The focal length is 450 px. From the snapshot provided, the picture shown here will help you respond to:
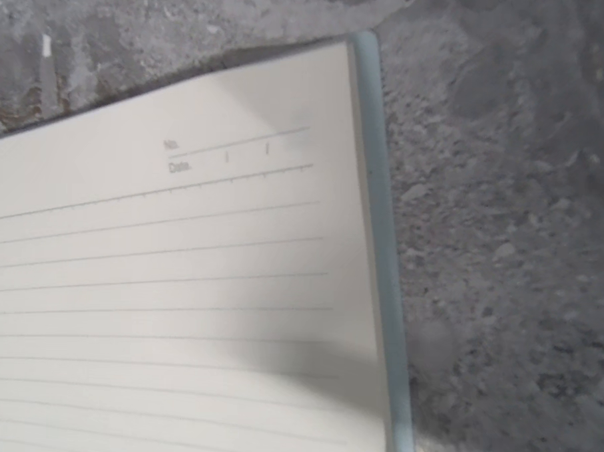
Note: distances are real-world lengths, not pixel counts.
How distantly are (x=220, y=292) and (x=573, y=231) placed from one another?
0.085 meters

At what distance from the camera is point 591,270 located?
0.322 feet

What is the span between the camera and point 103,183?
13.6 centimetres

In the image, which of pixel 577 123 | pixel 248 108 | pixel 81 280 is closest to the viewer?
pixel 577 123

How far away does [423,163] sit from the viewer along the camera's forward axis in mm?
107

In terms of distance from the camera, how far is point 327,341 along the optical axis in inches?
4.61

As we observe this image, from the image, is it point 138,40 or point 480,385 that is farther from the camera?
point 138,40

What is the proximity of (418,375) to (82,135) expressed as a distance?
4.66 inches

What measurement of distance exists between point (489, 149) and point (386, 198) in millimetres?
24

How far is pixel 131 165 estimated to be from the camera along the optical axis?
5.19 inches

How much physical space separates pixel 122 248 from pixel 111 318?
0.074ft

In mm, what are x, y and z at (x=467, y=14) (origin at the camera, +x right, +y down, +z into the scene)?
(34, -42, 102)

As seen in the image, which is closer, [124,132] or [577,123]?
[577,123]

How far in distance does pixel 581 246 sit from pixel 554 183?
1.3 centimetres

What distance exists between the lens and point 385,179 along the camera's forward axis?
4.31 inches

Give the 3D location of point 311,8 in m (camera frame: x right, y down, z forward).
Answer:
(0.002, -0.048, 0.112)

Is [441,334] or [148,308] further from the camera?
[148,308]

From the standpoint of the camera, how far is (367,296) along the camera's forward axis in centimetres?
11.3

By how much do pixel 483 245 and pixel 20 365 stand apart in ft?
0.529

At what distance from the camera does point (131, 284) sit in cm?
13.5

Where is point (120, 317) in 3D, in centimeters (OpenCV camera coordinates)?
(-5.9, 2.8, 13.8)

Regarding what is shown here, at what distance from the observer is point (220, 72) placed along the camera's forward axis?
0.121 meters

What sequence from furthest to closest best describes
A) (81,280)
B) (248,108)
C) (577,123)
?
(81,280)
(248,108)
(577,123)
